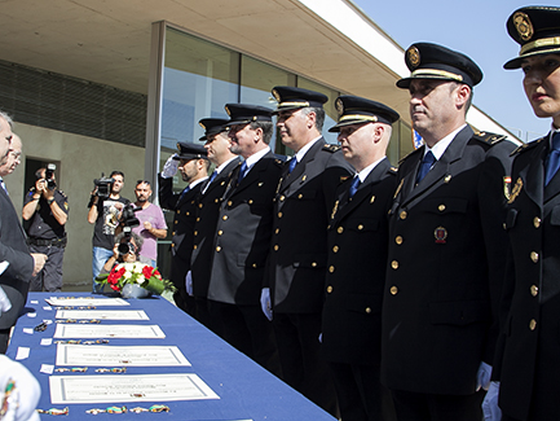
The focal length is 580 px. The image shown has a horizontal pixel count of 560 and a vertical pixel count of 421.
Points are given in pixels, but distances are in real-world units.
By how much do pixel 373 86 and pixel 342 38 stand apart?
9.85ft

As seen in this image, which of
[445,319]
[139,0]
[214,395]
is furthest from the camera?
[139,0]

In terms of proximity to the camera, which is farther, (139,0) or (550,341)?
(139,0)

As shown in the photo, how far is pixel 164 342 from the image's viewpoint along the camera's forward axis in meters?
2.58

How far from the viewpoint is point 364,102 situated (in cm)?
333

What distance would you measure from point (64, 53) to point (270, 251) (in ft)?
23.1

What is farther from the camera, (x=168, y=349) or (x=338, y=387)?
(x=338, y=387)

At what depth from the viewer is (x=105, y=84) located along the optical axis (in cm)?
1147

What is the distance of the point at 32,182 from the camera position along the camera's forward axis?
11.0 m

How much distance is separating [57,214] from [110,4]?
2829mm

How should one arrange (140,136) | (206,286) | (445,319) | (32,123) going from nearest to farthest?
(445,319) → (206,286) → (32,123) → (140,136)

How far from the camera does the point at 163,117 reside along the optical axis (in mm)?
8062

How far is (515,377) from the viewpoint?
1891 millimetres

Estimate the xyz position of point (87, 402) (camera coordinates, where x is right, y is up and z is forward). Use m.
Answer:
(-0.57, -0.56, 1.67)

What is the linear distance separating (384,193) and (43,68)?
8901 millimetres

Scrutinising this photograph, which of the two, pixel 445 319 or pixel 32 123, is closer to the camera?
pixel 445 319

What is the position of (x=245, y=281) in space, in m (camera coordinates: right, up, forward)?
(-0.27, -0.54, 4.34)

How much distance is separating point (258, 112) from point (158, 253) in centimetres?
479

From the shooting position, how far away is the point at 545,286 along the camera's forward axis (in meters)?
1.86

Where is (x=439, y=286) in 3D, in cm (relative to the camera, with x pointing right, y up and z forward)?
(65, -31, 243)

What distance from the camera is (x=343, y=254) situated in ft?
10.3

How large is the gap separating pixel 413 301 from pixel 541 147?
2.61 ft

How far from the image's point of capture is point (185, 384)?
191 centimetres
